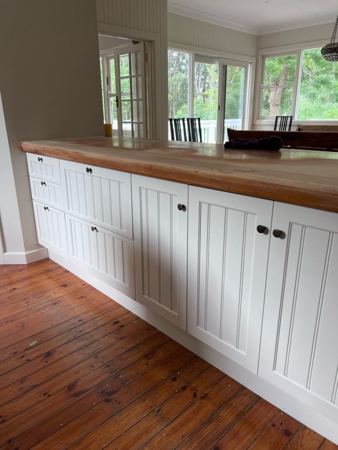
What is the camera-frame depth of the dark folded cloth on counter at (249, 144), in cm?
169.9
